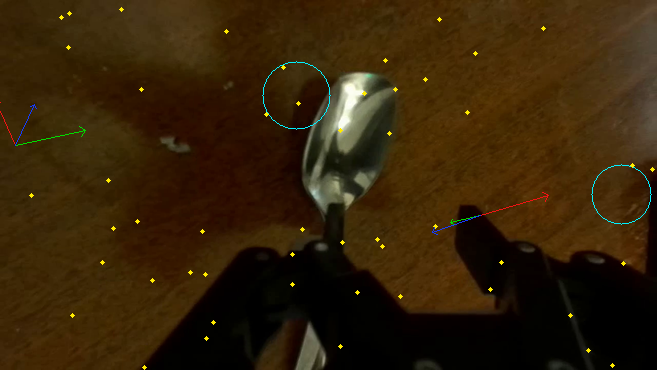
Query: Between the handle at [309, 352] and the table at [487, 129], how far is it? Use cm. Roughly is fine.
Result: 15 cm
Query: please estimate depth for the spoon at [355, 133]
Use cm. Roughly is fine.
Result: 17 cm
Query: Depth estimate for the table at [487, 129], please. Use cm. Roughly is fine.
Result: 21 cm
